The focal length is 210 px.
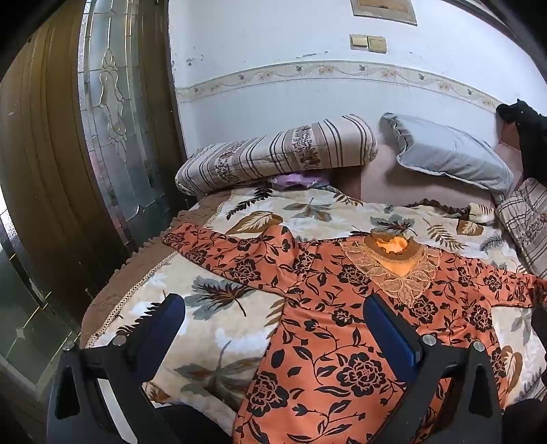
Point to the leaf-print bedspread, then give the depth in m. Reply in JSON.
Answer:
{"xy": [218, 328], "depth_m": 0.328}

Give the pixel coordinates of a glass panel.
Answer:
(112, 112)

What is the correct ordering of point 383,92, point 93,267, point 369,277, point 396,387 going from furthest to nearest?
point 383,92 > point 93,267 > point 369,277 > point 396,387

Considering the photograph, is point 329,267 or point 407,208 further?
point 407,208

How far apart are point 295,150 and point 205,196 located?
39.8cm

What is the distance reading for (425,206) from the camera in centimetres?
60.7

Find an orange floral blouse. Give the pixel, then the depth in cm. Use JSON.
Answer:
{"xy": [342, 341], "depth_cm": 28.7}

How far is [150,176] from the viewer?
0.898m

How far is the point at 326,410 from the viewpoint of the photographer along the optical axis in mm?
202

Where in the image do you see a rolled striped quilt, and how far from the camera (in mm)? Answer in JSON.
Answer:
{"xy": [273, 153], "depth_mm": 611}

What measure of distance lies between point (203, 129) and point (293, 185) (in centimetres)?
73.0

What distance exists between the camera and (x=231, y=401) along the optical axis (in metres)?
0.220

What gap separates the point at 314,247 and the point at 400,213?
360 mm

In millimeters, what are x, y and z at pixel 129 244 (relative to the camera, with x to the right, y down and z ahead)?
(-666, 46, 814)

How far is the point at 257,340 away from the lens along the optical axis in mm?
307

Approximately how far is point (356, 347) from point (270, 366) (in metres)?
0.134

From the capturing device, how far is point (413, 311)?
0.315 meters

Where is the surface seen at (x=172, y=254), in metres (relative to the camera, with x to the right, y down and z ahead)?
(-0.268, 0.054, 0.517)

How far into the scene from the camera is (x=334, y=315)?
1.092ft

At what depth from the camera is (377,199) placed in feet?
2.241

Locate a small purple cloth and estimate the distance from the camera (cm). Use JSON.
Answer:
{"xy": [294, 179], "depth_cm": 68.0}

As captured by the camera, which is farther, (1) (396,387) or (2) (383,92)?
(2) (383,92)
